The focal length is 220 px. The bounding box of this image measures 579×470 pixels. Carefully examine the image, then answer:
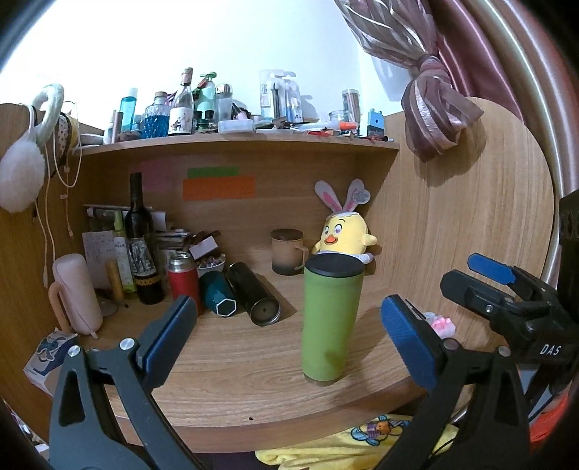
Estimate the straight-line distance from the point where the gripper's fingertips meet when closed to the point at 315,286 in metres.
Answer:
0.096

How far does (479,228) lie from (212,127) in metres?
0.539

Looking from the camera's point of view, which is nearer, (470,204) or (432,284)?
(470,204)

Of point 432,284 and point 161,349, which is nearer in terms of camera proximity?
point 161,349

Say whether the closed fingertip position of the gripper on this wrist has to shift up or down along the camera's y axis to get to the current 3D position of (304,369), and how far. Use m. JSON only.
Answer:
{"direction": "down", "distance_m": 0.148}

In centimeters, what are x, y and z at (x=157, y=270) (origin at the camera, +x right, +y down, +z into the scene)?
(-30.1, 8.0, 44.2)

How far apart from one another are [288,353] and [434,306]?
1.065 feet

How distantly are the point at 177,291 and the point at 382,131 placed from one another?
620 millimetres

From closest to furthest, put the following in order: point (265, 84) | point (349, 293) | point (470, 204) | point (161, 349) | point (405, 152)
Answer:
point (161, 349) < point (349, 293) < point (470, 204) < point (405, 152) < point (265, 84)

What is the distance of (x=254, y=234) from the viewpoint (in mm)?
662

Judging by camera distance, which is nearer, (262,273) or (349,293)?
(349,293)

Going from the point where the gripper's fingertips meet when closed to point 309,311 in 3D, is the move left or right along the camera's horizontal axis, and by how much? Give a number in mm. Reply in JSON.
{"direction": "right", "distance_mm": 23}

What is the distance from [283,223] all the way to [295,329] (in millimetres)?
357

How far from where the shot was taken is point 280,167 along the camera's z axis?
2.075 feet

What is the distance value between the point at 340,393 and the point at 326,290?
0.167m

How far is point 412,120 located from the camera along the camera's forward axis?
1.000 feet

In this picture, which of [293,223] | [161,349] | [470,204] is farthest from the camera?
[293,223]

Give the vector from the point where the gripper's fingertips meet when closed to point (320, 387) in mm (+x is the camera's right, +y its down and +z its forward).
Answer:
(44, 178, 126)

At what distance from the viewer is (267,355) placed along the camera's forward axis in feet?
1.058

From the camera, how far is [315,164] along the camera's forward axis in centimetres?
65.6

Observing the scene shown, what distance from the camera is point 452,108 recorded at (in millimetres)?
234

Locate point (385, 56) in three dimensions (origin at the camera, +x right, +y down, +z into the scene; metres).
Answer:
(0.224, -0.416, 0.353)

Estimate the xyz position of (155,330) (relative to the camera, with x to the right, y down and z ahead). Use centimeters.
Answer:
(-5.5, 3.9, 7.3)

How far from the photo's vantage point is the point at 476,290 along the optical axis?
9.2 cm

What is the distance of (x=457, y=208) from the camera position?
1.080 feet

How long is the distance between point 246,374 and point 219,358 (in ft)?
0.192

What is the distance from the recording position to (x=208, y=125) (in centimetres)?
40.3
